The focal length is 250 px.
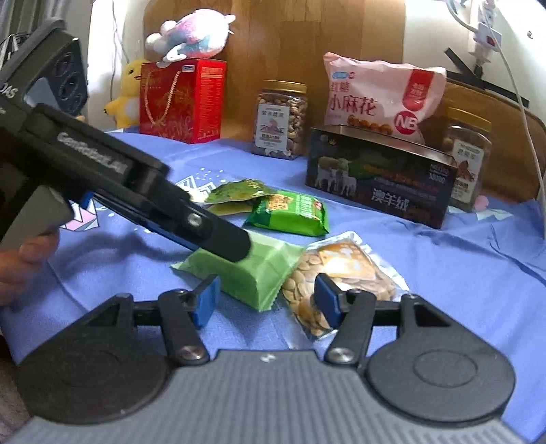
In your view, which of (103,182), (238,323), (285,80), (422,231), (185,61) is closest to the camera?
(103,182)

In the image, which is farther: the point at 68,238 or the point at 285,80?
the point at 285,80

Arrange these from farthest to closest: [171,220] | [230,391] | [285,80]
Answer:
[285,80], [171,220], [230,391]

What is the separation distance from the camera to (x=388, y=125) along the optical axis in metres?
0.375

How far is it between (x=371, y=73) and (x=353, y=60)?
5.6 centimetres

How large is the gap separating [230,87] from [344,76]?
0.293m

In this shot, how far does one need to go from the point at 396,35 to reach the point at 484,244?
419mm

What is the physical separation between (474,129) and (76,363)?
49.2 cm

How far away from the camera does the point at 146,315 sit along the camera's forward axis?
0.082m

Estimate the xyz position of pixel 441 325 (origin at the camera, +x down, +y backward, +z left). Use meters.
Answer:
(0.035, -0.063, -0.057)

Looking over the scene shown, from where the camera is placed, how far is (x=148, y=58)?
0.576m

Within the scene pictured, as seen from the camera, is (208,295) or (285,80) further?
(285,80)

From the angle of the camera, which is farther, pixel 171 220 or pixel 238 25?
pixel 238 25

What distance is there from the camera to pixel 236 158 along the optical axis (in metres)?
0.445

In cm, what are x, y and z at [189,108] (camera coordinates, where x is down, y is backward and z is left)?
(-23.9, -49.8, 16.5)

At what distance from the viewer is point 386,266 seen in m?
0.190

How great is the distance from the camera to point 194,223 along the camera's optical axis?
0.114 meters

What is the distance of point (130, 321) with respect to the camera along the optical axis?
6.8 centimetres

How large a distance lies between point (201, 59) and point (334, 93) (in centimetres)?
28.4

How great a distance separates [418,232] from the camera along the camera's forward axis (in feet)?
0.807

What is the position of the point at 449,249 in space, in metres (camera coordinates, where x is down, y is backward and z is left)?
(0.034, -0.224, -0.201)

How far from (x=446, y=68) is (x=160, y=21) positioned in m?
0.773

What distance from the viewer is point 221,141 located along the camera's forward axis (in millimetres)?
559
